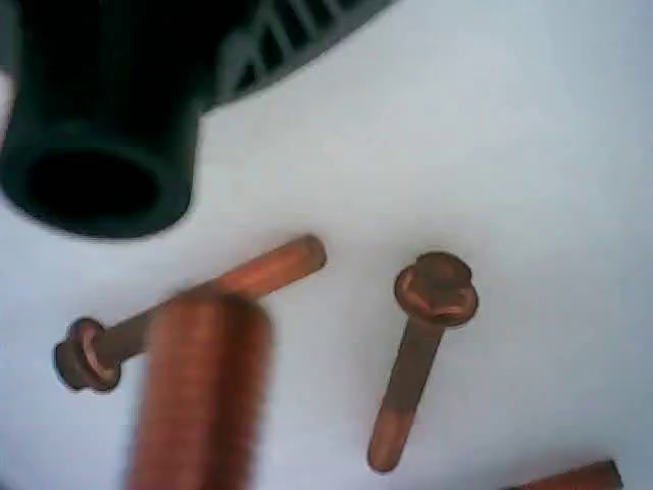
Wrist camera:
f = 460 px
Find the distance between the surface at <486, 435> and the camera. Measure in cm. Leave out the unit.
21.8

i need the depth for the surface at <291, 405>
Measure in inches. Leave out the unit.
8.6

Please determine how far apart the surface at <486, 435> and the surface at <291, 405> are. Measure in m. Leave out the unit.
0.092

